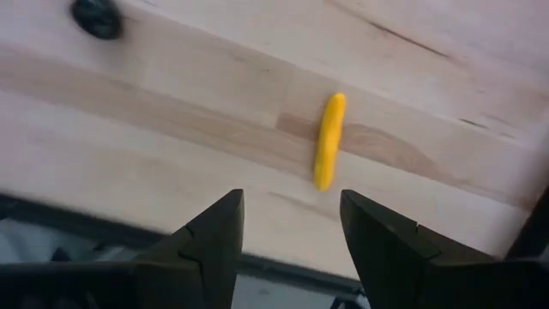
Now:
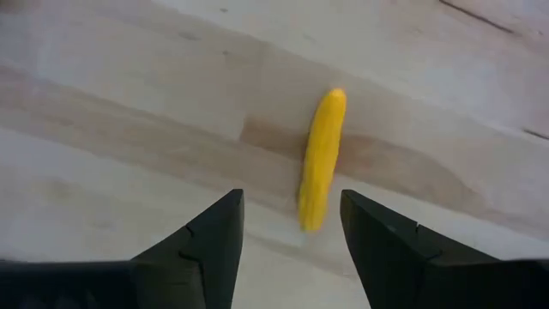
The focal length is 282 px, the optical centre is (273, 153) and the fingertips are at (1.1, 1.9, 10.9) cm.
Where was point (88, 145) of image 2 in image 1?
[171, 132]
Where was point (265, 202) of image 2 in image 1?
[291, 170]
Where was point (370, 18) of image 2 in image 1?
[360, 48]
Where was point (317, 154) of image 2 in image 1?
[327, 137]
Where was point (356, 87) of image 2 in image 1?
[352, 92]
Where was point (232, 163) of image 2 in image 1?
[269, 144]
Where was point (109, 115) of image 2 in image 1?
[187, 112]
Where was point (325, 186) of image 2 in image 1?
[331, 159]
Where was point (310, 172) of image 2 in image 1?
[322, 150]
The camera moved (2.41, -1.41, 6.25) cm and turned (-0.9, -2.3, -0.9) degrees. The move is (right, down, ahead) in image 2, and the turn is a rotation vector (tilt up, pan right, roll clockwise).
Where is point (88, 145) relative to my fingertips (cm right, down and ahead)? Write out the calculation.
Match in image 1: (171, 132)
Lens distortion: small
Without the rotation = (171, 132) rotated by (0.9, 2.3, 0.9) degrees = (184, 126)
Parallax in x = 184 - 88 = 96 px
Pixels from centre = 184 - 273 = -89 px
Depth = (focal length * move right - pixels from centre * move ahead) / parallax = (282 * 2.41 - (-89) * 6.25) / 96 = (679.62 - (-556.25)) / 96 = 1235.87 / 96 = 12.9 cm
Right of the camera = (x - centre x) * depth / focal length = (88 - 273) * 12.9 / 282 = -8.5 cm
Down from the camera = (y - centre y) * depth / focal length = (145 - 153) * 12.9 / 282 = -0.4 cm
Offset = (right, down, depth) - fingertips = (-8.5, -0.4, 12.9) - (1.1, 1.9, 10.9) = (-9.6, -2.3, 2.0) cm
Between the fingers? no
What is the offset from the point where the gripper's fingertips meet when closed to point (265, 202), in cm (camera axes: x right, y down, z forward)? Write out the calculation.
Match in image 1: (291, 170)
Lens distortion: small
Without the rotation = (291, 170) rotated by (0.9, 2.3, 0.9) degrees = (302, 166)
Parallax in x = 302 - 265 = 37 px
Pixels from centre = 302 - 273 = 29 px
Depth = (focal length * move right - pixels from centre * move ahead) / parallax = (282 * 2.41 - 29 * 6.25) / 37 = (679.62 - 181.25) / 37 = 498.37 / 37 = 13.5 cm
Right of the camera = (x - centre x) * depth / focal length = (265 - 273) * 13.5 / 282 = -0.4 cm
Down from the camera = (y - centre y) * depth / focal length = (202 - 153) * 13.5 / 282 = 2.3 cm
Offset = (right, down, depth) - fingertips = (-0.4, 2.3, 13.5) - (1.1, 1.9, 10.9) = (-1.5, 0.4, 2.6) cm
Between the fingers? no
